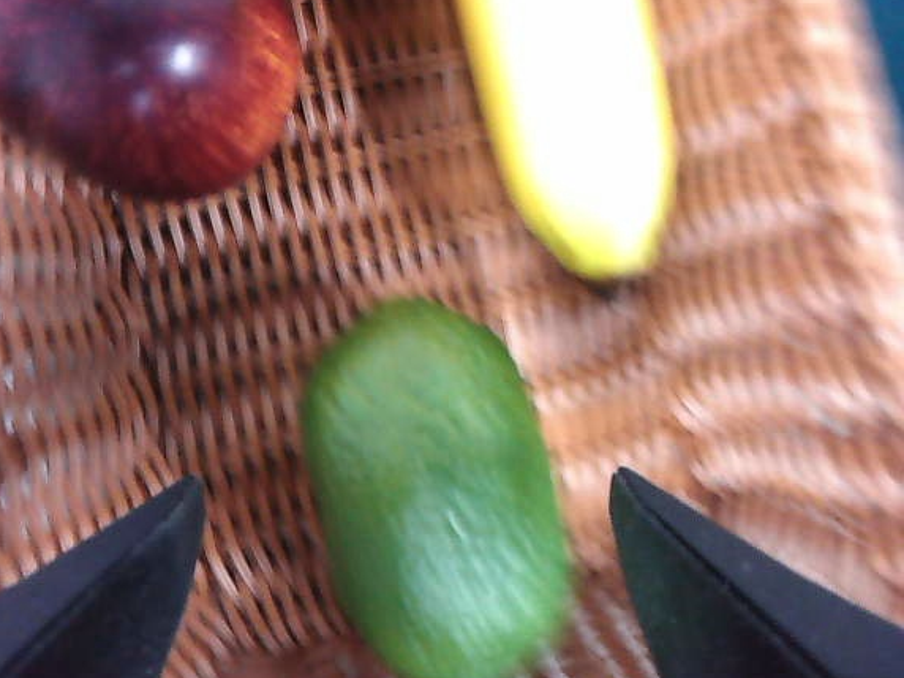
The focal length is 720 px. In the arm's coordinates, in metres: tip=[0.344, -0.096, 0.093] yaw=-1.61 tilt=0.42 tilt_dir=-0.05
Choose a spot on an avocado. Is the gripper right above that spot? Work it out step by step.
Avocado: pixel (427, 460)
Where the gripper would land: (415, 481)
Offset right in the picture ~ 0.003 m
Offset up in the picture ~ 0.004 m
Picture right, in the arm's axes = (cos(yaw), sin(yaw)) = (cos(-1.61), sin(-1.61)) = (-0.039, -0.999)
Picture up, in the arm's axes = (-sin(yaw), cos(yaw)) = (0.999, -0.039)
Move = offset right * picture right + offset up * picture up = 0.003 * (-0.039, -0.999) + 0.004 * (0.999, -0.039) = (0.004, -0.003) m
Goal = tip + move = (0.344, -0.096) + (0.004, -0.003) = (0.348, -0.099) m
Distance to move = sqrt(0.004**2 + (-0.003)**2) = 0.005 m
Lined up (within 0.02 m)? 0.005 < 0.02, so yes
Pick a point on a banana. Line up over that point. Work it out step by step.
Banana: pixel (553, 11)
Where the gripper would land: (415, 481)
Offset right in the picture ~ 0.029 m
Offset up in the picture ~ 0.094 m
Picture right, in the arm's axes = (cos(yaw), sin(yaw)) = (cos(-1.61), sin(-1.61)) = (-0.039, -0.999)
Picture up, in the arm's axes = (-sin(yaw), cos(yaw)) = (0.999, -0.039)
Move = offset right * picture right + offset up * picture up = 0.029 * (-0.039, -0.999) + 0.094 * (0.999, -0.039) = (0.093, -0.033) m
Goal = tip + move = (0.344, -0.096) + (0.093, -0.033) = (0.437, -0.129) m
Distance to move = sqrt(0.093**2 + (-0.033)**2) = 0.099 m
Already lined up (within 0.02 m)? 0.099 >= 0.02, so no
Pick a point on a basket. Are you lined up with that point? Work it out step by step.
Basket: pixel (101, 346)
Where the gripper would land: (415, 481)
Offset right in the picture ~ -0.074 m
Offset up in the picture ~ 0.026 m
Picture right, in the arm's axes = (cos(yaw), sin(yaw)) = (cos(-1.61), sin(-1.61)) = (-0.039, -0.999)
Picture up, in the arm's axes = (-sin(yaw), cos(yaw)) = (0.999, -0.039)
Move = offset right * picture right + offset up * picture up = -0.074 * (-0.039, -0.999) + 0.026 * (0.999, -0.039) = (0.029, 0.073) m
Goal = tip + move = (0.344, -0.096) + (0.029, 0.073) = (0.373, -0.023) m
Distance to move = sqrt(0.029**2 + 0.073**2) = 0.079 m
Lined up (within 0.02 m)? 0.079 >= 0.02, so no
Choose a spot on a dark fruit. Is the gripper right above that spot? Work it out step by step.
Dark fruit: pixel (143, 57)
Where the gripper would land: (415, 481)
Offset right in the picture ~ -0.048 m
Offset up in the picture ~ 0.076 m
Picture right, in the arm's axes = (cos(yaw), sin(yaw)) = (cos(-1.61), sin(-1.61)) = (-0.039, -0.999)
Picture up, in the arm's axes = (-sin(yaw), cos(yaw)) = (0.999, -0.039)
Move = offset right * picture right + offset up * picture up = -0.048 * (-0.039, -0.999) + 0.076 * (0.999, -0.039) = (0.078, 0.045) m
Goal = tip + move = (0.344, -0.096) + (0.078, 0.045) = (0.422, -0.051) m
Distance to move = sqrt(0.078**2 + 0.045**2) = 0.090 m
Lined up (within 0.02 m)? 0.090 >= 0.02, so no
